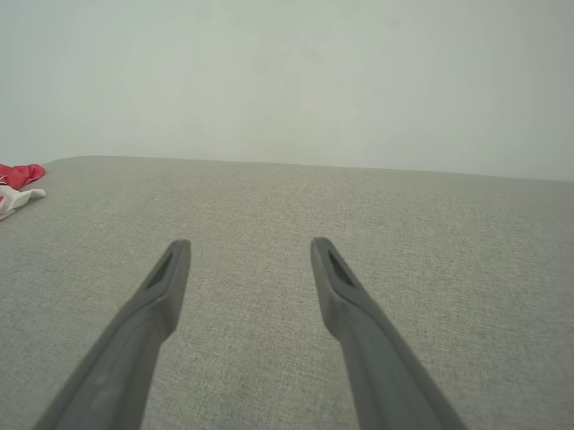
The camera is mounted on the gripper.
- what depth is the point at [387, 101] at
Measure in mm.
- The point at [387, 101] sits about 528mm away.
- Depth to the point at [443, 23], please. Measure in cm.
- 46.1cm.
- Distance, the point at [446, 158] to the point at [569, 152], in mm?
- roughly 171mm
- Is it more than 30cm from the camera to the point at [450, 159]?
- yep
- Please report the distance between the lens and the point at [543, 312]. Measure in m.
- Around 0.196m.
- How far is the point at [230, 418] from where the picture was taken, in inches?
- I'd say 6.0in.
